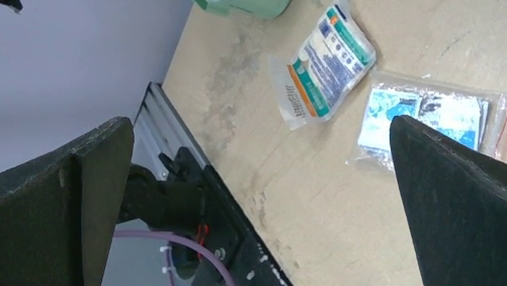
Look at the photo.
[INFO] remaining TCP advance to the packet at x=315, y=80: 0.199 m.
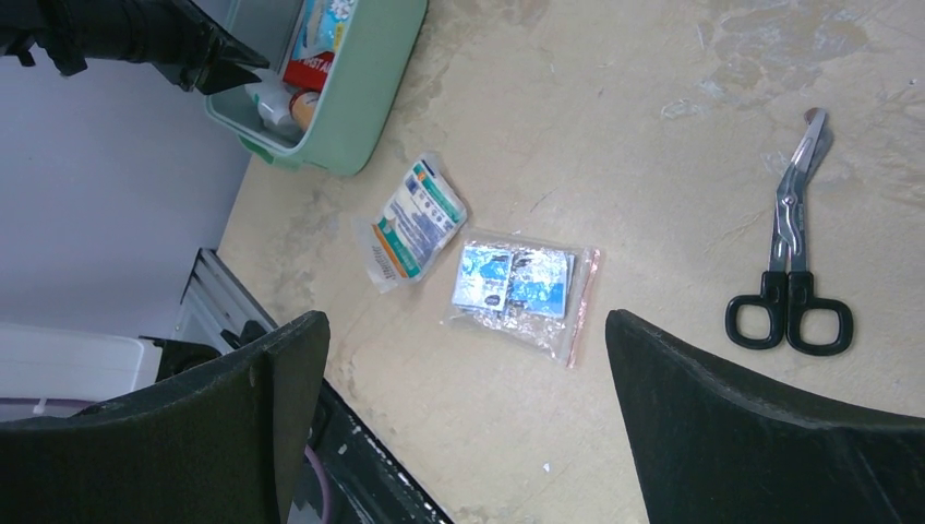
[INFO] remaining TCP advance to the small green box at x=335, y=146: 0.314 m.
